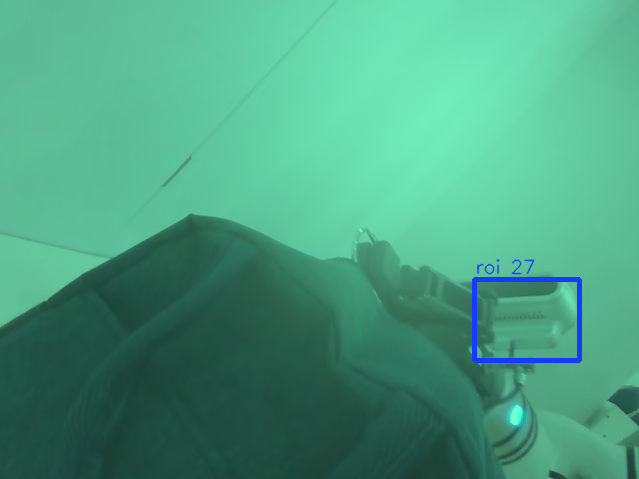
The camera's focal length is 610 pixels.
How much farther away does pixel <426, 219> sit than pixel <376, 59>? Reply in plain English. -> From the camera, pixel <426, 219> is more distant than pixel <376, 59> by 0.79 meters.
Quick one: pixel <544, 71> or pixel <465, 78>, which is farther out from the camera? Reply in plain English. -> Ranking pixel <465, 78> and pixel <544, 71> by depth, the farther comes out as pixel <544, 71>.
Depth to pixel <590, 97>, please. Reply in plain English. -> The image puts pixel <590, 97> at a depth of 1.49 meters.
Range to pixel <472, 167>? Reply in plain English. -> By my estimate, pixel <472, 167> is 1.52 meters from the camera.
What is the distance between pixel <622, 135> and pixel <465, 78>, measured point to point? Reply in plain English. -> The estimated distance from pixel <465, 78> to pixel <622, 135> is 0.69 meters.
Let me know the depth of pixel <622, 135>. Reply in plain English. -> Pixel <622, 135> lies at roughly 1.47 meters from the camera.
